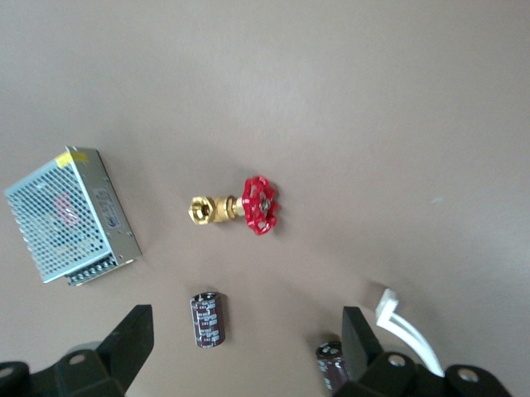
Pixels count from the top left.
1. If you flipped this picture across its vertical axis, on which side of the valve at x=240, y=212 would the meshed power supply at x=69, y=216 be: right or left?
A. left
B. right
B
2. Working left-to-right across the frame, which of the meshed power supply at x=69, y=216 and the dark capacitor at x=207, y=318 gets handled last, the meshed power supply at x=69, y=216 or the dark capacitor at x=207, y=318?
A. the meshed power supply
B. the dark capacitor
B
